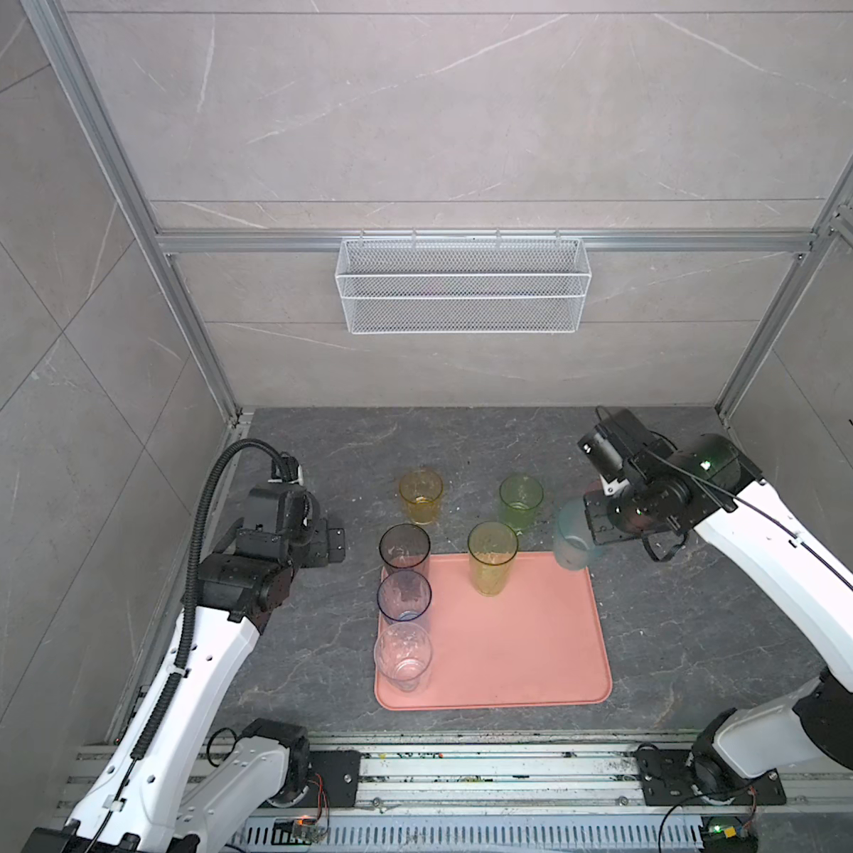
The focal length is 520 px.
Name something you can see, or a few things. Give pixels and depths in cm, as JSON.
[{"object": "dark grey tall glass", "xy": [409, 545], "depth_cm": 81.2}, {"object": "yellow short glass", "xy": [423, 505], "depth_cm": 97.2}, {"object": "green short glass", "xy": [519, 502], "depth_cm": 104.4}, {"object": "white wire mesh basket", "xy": [379, 295], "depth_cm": 90.3}]
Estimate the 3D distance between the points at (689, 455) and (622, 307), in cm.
67.3
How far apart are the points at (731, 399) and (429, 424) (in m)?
0.72
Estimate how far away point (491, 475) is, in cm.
111.3
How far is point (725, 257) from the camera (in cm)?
99.5
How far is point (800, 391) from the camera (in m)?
1.03
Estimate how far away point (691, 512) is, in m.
0.48
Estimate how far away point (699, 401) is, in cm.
130.3
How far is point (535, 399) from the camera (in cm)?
126.8
